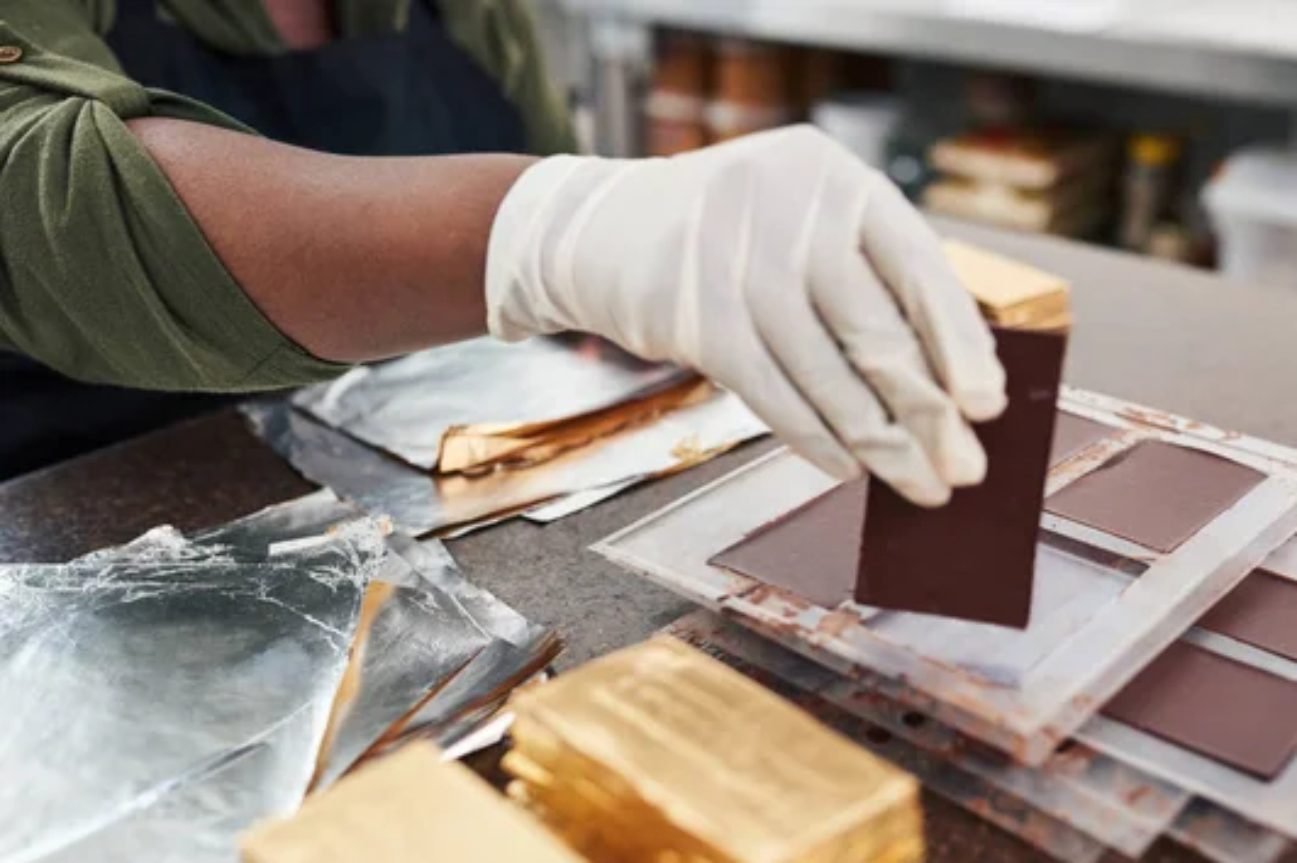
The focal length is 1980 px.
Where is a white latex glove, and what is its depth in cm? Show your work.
Pixel: (761, 293)
Opposite edges: (513, 191), (1000, 396)
Apparent size = √((1000 - 513)² + (396 - 191)²) = 528 px
Physical size ≈ 19.0 cm
Distance from the camera = focal length · physical size / apparent size = 1980 · 19.0 / 528 = 71.2 cm
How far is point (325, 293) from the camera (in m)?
0.795
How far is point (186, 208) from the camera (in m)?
0.790
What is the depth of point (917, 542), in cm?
71.3
